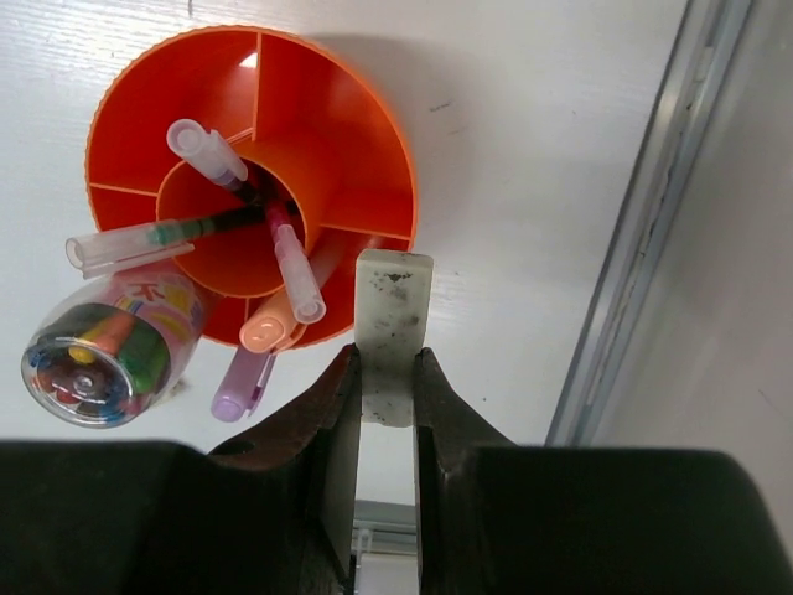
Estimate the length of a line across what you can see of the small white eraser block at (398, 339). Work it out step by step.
Actual size ≈ 2.0 cm
Edge pixels: (355, 334), (423, 342)
Size in pixels = √((423 − 355)² + (342 − 334)²) = 68 px
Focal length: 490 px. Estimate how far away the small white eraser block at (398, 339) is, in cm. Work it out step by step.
Depth = focal length × actual size ÷ size in pixels = 490 × 2.0 ÷ 68 = 14.4 cm
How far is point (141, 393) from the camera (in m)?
0.168
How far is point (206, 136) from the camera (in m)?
0.147
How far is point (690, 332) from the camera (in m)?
0.313
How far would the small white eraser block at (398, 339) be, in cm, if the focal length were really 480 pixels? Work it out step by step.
Depth = focal length × actual size ÷ size in pixels = 480 × 2.0 ÷ 68 = 14.1 cm
